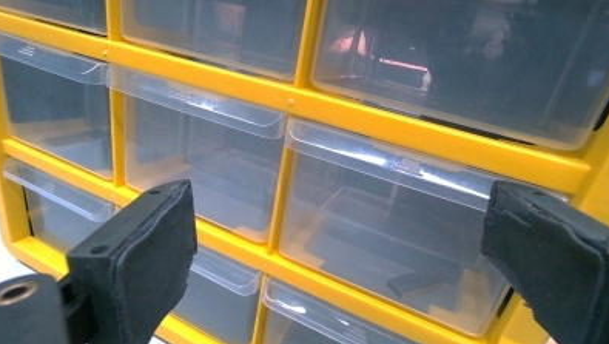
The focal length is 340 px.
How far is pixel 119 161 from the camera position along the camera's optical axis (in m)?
0.222

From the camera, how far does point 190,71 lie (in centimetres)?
17.4

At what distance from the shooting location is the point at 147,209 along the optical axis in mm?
77

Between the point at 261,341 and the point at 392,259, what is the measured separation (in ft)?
0.374

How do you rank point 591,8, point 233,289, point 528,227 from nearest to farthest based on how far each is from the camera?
point 528,227, point 591,8, point 233,289

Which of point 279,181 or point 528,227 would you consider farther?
point 279,181

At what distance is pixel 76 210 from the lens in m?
0.240

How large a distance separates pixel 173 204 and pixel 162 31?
138 mm

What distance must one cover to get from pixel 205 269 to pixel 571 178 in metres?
0.188

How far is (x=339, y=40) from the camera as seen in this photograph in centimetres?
14.6

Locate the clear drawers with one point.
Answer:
[384,219]

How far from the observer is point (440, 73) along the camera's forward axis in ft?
0.439

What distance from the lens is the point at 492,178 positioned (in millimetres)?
131

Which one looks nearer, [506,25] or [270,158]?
[506,25]

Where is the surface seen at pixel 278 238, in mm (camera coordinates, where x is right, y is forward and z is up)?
(-15, 189, -37)

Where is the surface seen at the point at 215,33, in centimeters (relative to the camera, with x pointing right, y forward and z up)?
(-4.5, 16.9, 7.0)

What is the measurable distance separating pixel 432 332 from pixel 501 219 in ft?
0.329

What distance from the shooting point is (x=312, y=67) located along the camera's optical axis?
6.06 inches
